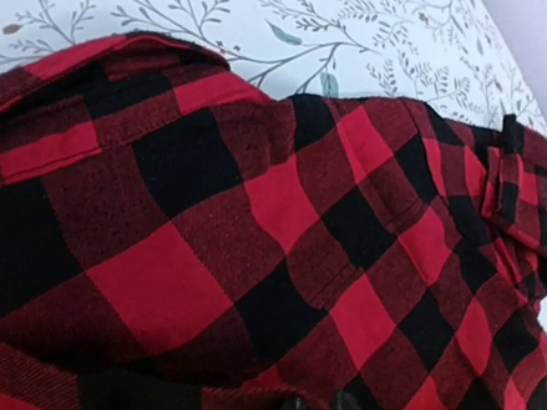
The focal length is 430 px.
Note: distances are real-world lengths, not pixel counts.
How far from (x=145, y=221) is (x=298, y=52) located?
0.503ft

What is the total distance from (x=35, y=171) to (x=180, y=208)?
5.7cm

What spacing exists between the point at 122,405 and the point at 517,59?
620 mm

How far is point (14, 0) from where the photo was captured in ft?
0.53

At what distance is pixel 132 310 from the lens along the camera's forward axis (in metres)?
0.14

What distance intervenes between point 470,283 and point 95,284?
0.25 m

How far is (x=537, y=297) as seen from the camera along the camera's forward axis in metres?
0.32

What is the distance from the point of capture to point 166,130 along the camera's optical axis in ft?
0.55

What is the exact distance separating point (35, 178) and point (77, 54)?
0.164 feet

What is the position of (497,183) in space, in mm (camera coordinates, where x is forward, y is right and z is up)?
(317, 185, 17)

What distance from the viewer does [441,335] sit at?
0.24 metres

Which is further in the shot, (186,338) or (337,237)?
(337,237)

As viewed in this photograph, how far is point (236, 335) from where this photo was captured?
16.0 cm

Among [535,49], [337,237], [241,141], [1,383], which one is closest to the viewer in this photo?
[1,383]

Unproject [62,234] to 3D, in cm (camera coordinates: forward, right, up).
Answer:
(13.3, -7.2, -1.0)

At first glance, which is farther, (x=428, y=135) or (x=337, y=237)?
(x=428, y=135)

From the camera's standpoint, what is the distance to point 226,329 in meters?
0.16

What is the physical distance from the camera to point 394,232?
24.7 cm

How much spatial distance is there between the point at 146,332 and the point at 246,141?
9.1 centimetres

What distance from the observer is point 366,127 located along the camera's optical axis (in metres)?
0.25

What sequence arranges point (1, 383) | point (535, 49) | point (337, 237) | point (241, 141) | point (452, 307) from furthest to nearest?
1. point (535, 49)
2. point (452, 307)
3. point (337, 237)
4. point (241, 141)
5. point (1, 383)

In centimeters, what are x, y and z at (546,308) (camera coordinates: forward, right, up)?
(33.9, 25.8, -10.2)
